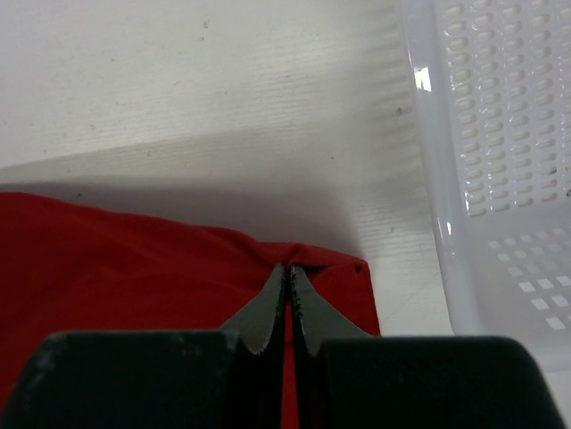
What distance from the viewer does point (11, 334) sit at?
0.319 m

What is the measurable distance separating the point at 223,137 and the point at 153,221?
0.084 m

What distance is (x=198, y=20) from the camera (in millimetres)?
231

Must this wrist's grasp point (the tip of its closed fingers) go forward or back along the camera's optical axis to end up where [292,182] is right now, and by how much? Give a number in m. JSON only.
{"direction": "forward", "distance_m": 0.111}

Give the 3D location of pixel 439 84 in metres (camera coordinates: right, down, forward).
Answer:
(0.096, -0.089, 0.229)

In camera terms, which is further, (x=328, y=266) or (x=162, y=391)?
(x=328, y=266)

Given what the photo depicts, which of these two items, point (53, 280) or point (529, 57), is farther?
point (53, 280)

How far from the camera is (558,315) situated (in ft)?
0.611

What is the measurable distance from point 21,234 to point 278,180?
0.719 feet

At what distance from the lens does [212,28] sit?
23.2cm

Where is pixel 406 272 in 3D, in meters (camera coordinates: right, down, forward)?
(0.089, 0.041, 0.275)

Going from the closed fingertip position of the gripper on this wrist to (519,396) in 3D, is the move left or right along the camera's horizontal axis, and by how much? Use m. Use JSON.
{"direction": "right", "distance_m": 0.021}

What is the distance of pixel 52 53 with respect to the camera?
245 millimetres

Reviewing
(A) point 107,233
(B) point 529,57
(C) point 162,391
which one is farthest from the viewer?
(A) point 107,233

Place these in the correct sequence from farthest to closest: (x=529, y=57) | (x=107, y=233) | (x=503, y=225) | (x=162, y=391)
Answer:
1. (x=107, y=233)
2. (x=503, y=225)
3. (x=529, y=57)
4. (x=162, y=391)

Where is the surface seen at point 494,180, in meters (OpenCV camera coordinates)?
(0.142, -0.028, 0.244)

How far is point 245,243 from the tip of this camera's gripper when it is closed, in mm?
120

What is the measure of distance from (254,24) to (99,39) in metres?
0.109

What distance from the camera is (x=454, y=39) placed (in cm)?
21.8

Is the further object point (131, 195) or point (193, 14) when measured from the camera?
point (131, 195)

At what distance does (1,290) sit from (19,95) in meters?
0.170

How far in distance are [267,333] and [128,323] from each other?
0.274m

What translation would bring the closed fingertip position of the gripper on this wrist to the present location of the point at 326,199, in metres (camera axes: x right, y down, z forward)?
(0.027, -0.033, 0.113)

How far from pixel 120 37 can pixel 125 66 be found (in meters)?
0.019

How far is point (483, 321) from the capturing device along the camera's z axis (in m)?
0.184

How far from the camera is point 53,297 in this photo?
305 millimetres

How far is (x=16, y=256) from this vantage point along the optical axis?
294mm
